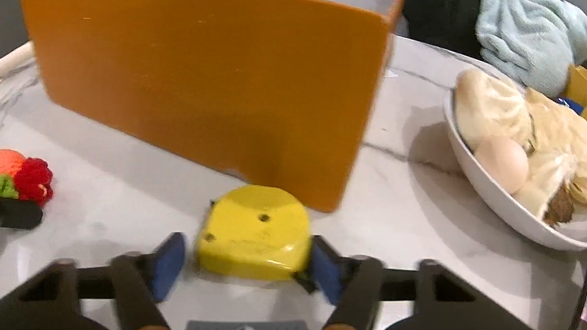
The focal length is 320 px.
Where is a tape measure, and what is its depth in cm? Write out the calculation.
Location: (254, 232)
Edges: (201, 225), (310, 239)
Span in the image = √((310 - 201)² + (239 - 225)²) = 110 px
Real span ≈ 4.7 cm
Depth = focal length · real span / span in the image = 320 · 4.7 / 110 = 13.7 cm
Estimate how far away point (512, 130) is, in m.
0.168
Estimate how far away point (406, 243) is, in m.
0.165
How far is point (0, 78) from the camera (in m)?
0.320
